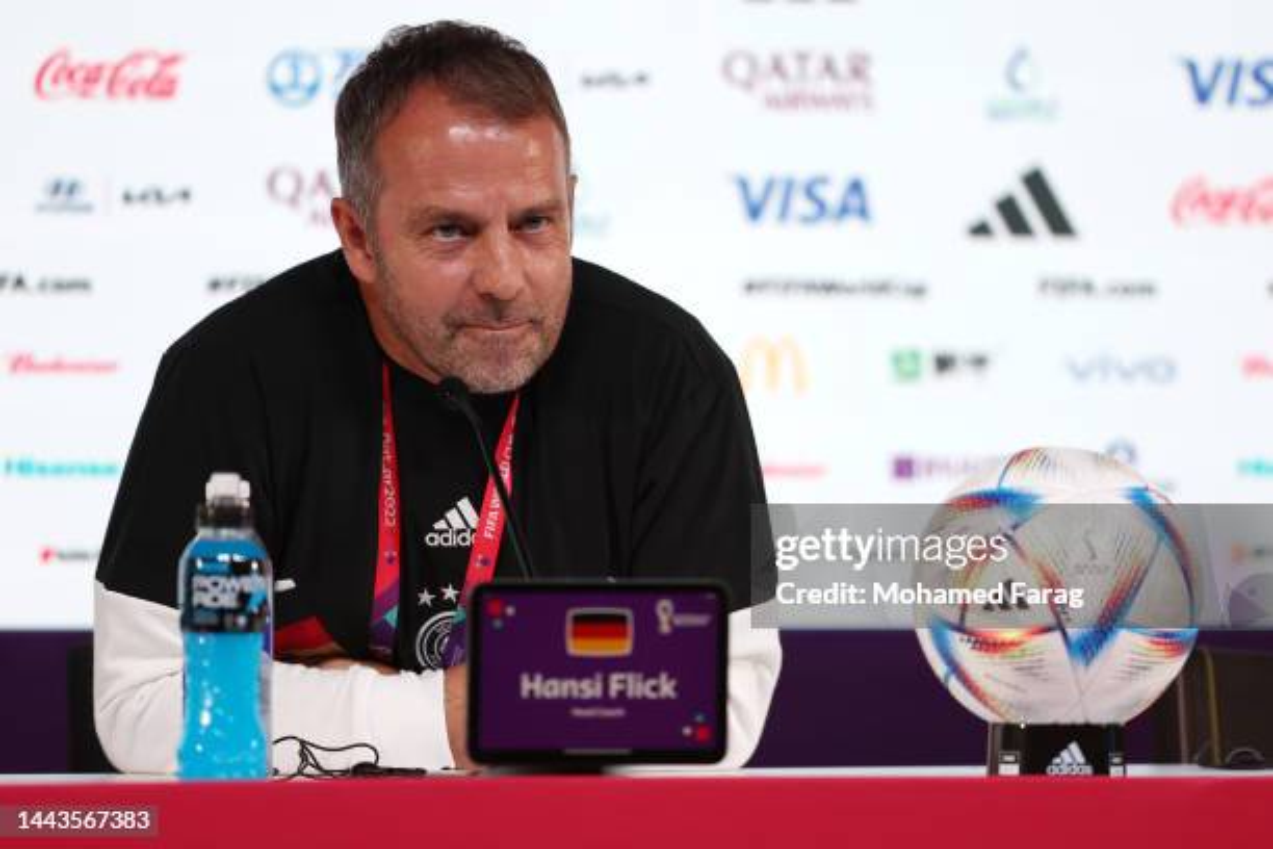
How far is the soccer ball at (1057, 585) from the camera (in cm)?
478.0
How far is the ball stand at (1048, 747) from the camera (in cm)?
472.0
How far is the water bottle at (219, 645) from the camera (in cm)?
452.8
